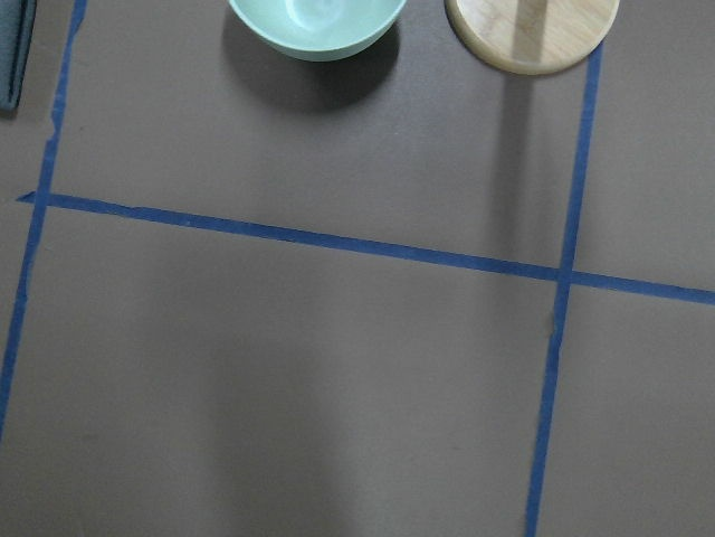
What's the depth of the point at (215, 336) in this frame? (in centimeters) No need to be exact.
39
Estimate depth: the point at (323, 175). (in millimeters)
397
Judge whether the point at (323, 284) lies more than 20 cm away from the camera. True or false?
true
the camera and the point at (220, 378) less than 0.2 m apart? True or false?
false
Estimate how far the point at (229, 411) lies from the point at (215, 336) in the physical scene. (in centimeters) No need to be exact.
6
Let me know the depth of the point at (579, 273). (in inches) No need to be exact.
16
